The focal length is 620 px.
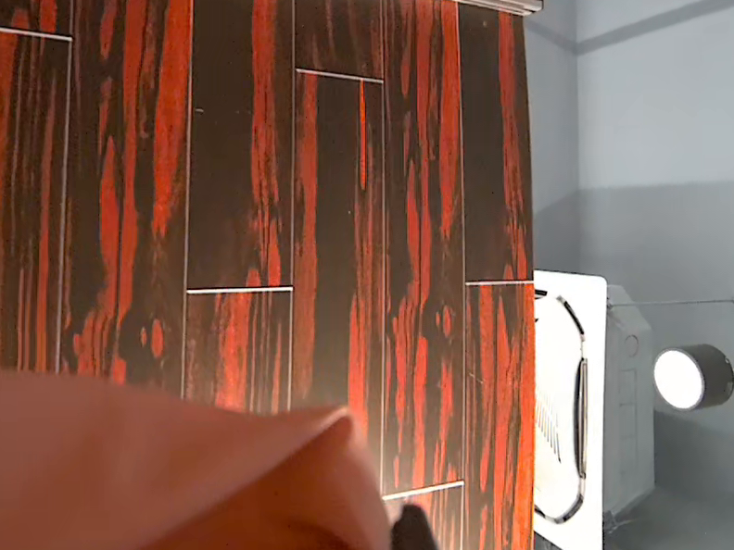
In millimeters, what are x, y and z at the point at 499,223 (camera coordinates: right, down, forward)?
(172, -65, 807)

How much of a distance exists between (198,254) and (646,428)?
7.491 ft

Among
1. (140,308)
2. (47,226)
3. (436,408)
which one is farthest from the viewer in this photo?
(436,408)

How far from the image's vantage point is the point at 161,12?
2.008 feet

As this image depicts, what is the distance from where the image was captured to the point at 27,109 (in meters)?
0.566

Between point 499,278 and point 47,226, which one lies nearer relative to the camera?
point 47,226

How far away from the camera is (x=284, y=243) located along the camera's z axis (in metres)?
0.684

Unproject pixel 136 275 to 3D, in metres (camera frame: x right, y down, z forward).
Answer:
(-0.225, -0.002, 0.621)

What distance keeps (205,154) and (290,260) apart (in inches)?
5.55

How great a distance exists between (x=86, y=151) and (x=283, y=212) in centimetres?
20.4

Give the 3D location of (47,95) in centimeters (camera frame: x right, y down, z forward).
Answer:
(-29.9, -15.9, 57.3)

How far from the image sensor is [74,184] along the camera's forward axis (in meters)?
0.589

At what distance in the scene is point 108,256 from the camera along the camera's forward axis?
608mm

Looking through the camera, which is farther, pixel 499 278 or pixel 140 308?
pixel 499 278

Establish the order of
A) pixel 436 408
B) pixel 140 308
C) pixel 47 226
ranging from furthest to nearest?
pixel 436 408 > pixel 140 308 > pixel 47 226

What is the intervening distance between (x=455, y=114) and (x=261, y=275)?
1.014 ft

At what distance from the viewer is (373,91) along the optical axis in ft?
2.365

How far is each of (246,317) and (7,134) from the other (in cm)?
28.0

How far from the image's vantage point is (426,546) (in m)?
0.088

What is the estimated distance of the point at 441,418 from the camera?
2.576 ft

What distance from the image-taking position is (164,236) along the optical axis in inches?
24.77

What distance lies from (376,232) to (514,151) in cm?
22.8
